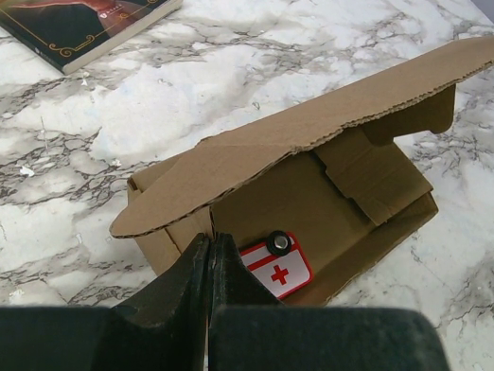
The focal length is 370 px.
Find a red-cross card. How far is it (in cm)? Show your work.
Pixel: (285, 273)
Edge pixels: (265, 241), (291, 292)
Apparent span = sqrt((291 - 265)^2 + (292 - 241)^2) = 57 px
Actual span ≈ 3.5 cm
Distance = focal length * actual span / apparent span = 370 * 3.5 / 57 = 22.7 cm
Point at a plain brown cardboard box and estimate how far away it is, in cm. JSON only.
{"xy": [318, 171], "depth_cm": 29.5}
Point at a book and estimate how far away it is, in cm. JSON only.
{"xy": [72, 11], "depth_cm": 29.9}
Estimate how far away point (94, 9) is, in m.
0.306
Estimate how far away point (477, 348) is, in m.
0.264
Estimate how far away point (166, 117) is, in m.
0.286
